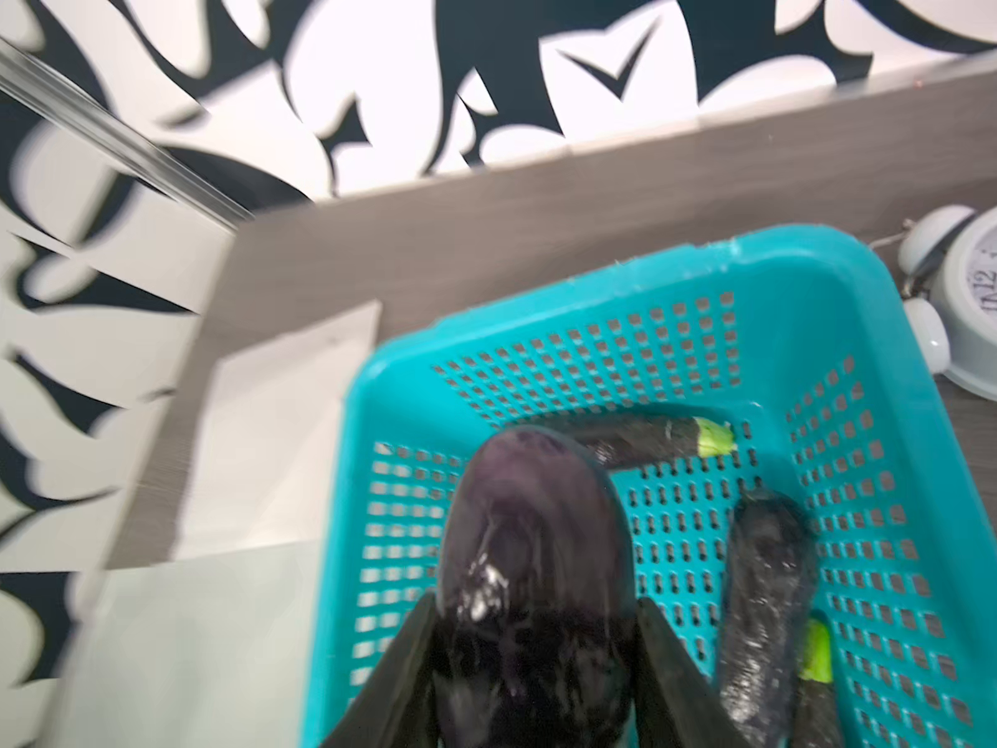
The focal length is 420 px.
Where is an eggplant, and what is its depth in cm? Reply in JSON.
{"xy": [534, 645], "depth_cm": 6.9}
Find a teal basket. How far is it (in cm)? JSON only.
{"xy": [759, 331], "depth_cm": 20.3}
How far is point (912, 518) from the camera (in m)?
0.134
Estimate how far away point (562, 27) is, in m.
0.324
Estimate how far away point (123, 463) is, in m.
0.537
